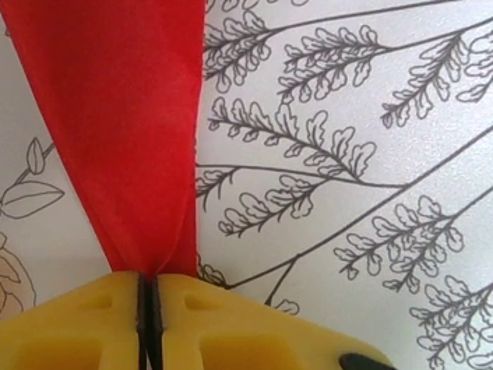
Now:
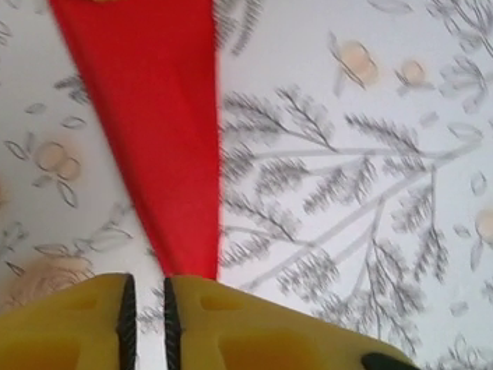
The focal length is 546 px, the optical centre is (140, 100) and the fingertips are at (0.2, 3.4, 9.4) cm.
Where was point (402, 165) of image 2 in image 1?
out of view
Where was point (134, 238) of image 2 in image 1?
[66, 193]
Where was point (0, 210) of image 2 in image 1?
out of view
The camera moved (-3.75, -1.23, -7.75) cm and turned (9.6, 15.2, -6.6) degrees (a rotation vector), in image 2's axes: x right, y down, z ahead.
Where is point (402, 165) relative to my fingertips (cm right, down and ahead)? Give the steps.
Same point in image 1: out of view, so can't triangulate
Depth by eye ≈ 17.2 cm
Right of the camera = (x − centre x) × depth ÷ focal length = (402 − 140) × 17.2 ÷ 546 = 8.3 cm
Down from the camera = (y − centre y) × depth ÷ focal length = (165 − 100) × 17.2 ÷ 546 = 2.0 cm
From the fingertips = (right, down, depth) − fingertips = (8.3, 2.0, 17.2) − (0.2, 3.4, 9.4) = (8.1, -1.4, 7.8) cm
Would closing now pinch that exact spot? no
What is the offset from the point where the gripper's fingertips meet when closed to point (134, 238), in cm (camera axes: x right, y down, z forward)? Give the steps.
Same point in image 1: (66, 193)
Lens distortion: small
Without the rotation = (66, 193) rotated by (-9.6, -15.2, 6.6) degrees = (-116, 283)
Parallax in x = -116 − 134 = -250 px
Pixels from centre = -116 − 140 = -256 px
Depth = (focal length × move right − pixels from centre × move ahead) ÷ parallax = (546 × (-3.75) − (-256) × (-7.75)) ÷ (-250) = (-2047.5 − 1984) ÷ (-250) = -4031.5 ÷ (-250) = 16.1 cm
Right of the camera = (x − centre x) × depth ÷ focal length = (134 − 140) × 16.1 ÷ 546 = -0.2 cm
Down from the camera = (y − centre y) × depth ÷ focal length = (238 − 100) × 16.1 ÷ 546 = 4.1 cm
From the fingertips = (right, down, depth) − fingertips = (-0.2, 4.1, 16.1) − (0.2, 3.4, 9.4) = (-0.4, 0.7, 6.7) cm
Would closing now pinch that exact spot? no
